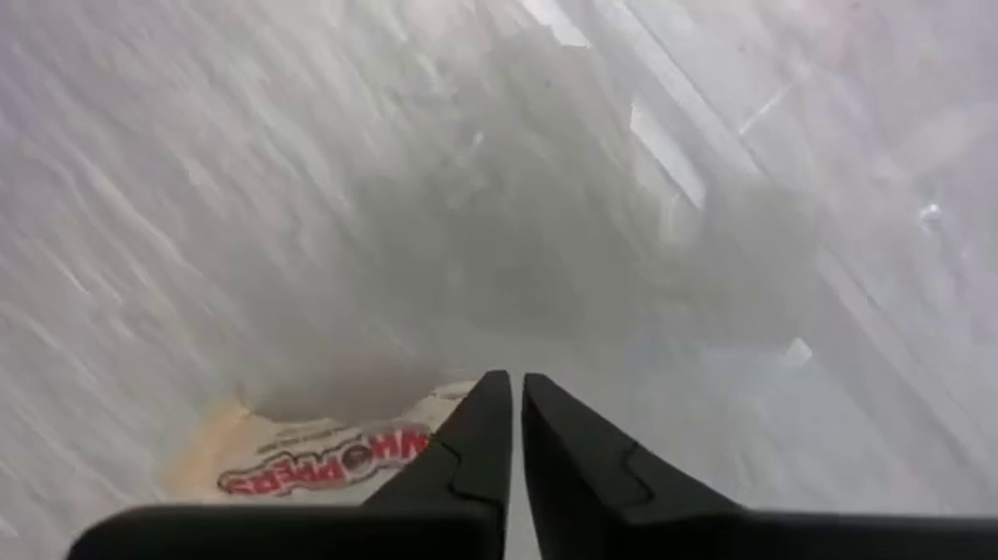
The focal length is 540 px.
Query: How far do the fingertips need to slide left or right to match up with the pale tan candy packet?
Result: Left by 66 mm
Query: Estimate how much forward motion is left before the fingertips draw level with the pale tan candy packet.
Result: 22 mm
